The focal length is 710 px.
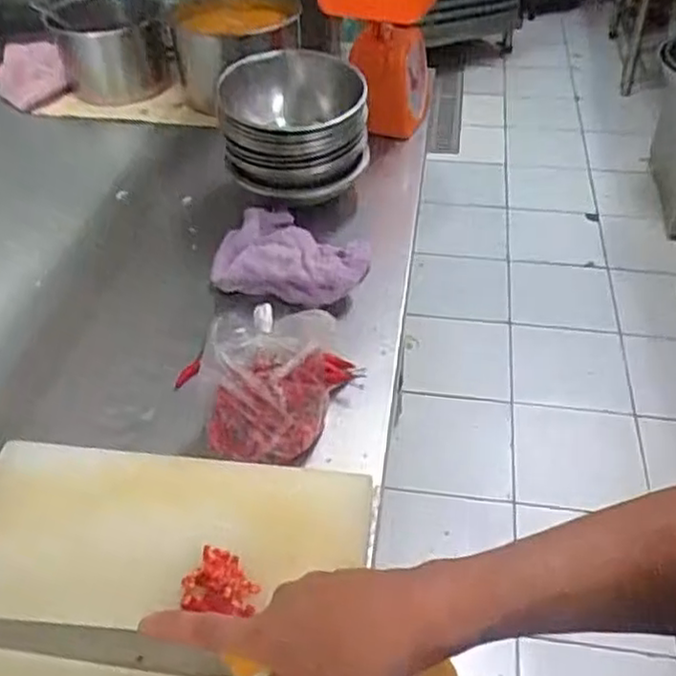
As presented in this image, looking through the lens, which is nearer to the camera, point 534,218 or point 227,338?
point 227,338

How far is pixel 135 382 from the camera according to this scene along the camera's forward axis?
3.313ft

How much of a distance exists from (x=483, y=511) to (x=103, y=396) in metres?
0.917

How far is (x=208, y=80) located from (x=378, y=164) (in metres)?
0.292

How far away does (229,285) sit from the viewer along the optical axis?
750 mm

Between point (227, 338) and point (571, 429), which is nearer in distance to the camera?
point (227, 338)

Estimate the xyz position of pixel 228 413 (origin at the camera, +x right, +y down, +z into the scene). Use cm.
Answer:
(-9.1, 6.3, 58.4)

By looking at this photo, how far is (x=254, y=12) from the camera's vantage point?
1116 millimetres

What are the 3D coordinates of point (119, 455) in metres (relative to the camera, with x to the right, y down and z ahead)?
(-0.171, 0.092, 0.552)

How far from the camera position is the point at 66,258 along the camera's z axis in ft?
3.065

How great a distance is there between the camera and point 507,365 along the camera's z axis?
2.003m

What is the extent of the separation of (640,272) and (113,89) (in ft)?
6.031

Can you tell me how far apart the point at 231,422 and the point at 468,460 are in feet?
4.534

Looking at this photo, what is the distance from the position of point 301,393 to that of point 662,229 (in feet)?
6.650

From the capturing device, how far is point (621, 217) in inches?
87.71

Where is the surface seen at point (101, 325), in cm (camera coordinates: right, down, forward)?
(-32.4, -1.7, 97.3)

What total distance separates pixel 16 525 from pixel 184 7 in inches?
36.67

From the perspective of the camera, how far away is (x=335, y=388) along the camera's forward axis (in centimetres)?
65.3

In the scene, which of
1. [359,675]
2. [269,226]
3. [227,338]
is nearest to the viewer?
[359,675]

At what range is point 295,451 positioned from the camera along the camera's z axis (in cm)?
59.2

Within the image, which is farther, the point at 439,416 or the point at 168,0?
the point at 439,416

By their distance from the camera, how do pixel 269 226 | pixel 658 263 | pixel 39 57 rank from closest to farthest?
pixel 269 226 < pixel 39 57 < pixel 658 263

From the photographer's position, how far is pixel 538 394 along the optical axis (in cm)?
194.5
